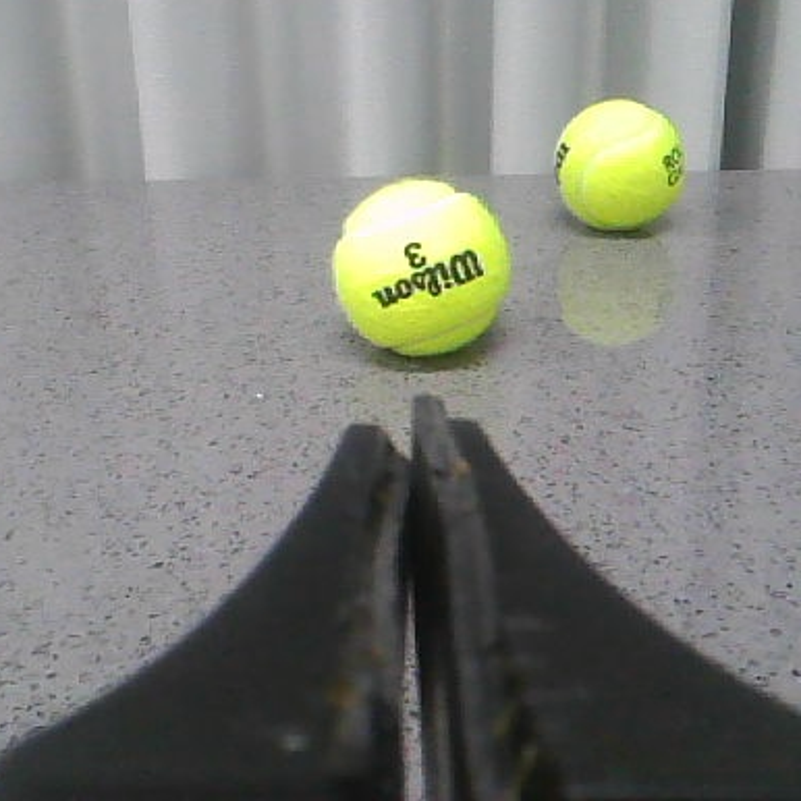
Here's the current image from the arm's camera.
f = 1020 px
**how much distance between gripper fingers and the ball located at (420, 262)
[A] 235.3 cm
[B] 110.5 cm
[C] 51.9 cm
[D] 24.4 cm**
D

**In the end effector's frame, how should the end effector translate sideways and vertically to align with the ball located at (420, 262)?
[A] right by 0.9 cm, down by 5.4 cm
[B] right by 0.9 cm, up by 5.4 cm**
A

